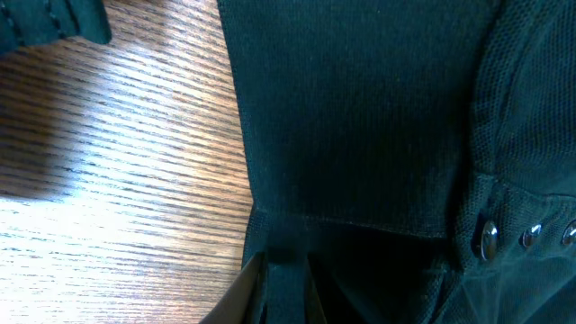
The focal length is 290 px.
Along the gripper's own axes, the button at column 489, row 239 is offset from the fingertips by two inches to the right, one inch up and zero inches back.
